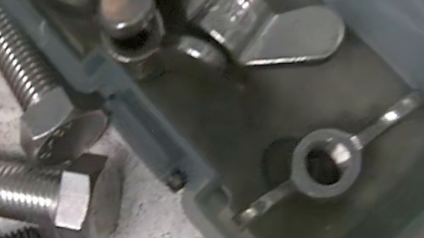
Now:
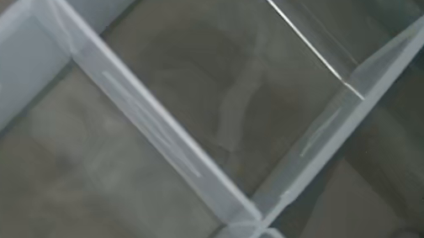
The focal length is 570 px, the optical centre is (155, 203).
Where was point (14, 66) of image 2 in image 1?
out of view
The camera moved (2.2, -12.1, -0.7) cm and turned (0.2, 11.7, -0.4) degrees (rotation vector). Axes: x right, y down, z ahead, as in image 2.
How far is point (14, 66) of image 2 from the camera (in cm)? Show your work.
Match in image 1: out of view, so can't triangulate
Depth ~ 14.8 cm
